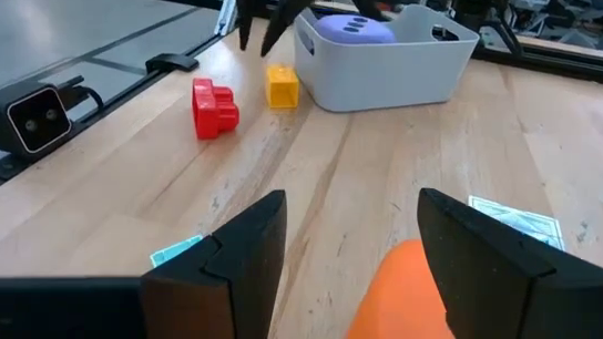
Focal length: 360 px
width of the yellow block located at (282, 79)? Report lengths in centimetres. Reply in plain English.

The yellow block located at (282, 79) is roughly 3.4 centimetres across.

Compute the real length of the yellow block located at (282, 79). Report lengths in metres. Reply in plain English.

In the real world, the longest dimension of the yellow block located at (282, 79) is about 0.050 metres.

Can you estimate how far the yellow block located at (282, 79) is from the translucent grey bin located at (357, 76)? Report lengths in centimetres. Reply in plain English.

A straight line from the translucent grey bin located at (357, 76) to the yellow block located at (282, 79) would be 8.0 centimetres long.

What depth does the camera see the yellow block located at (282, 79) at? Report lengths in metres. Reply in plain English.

The estimated depth of the yellow block located at (282, 79) from the camera is 0.385 metres.

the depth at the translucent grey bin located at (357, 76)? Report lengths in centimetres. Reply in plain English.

Seen from the camera, the translucent grey bin located at (357, 76) lies at a depth of 37.2 centimetres.

